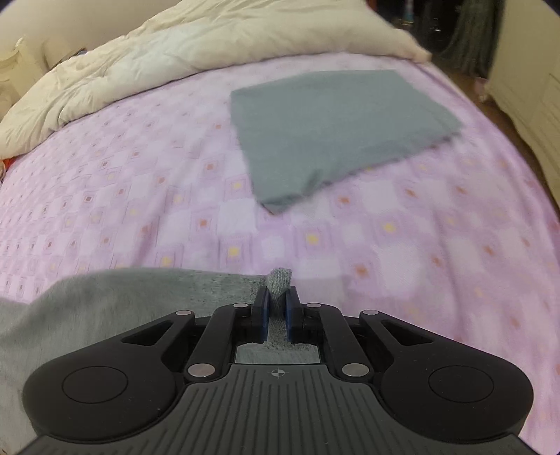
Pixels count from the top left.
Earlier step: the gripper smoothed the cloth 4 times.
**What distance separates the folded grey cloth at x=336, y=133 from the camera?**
0.32 m

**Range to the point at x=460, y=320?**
0.19 m

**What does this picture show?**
A black gripper is over a pale, patterned fabric surface with grey-green cloths lying on it.

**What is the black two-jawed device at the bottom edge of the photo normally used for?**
It is used for gripping and picking up objects.

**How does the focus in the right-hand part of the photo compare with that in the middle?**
The right is blurrier

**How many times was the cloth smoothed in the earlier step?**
4 times

